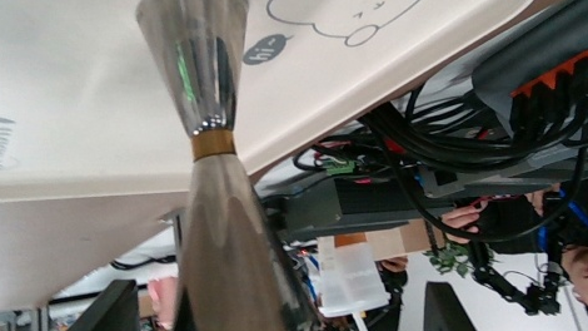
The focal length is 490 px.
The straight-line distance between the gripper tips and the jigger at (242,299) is 0.038 metres.
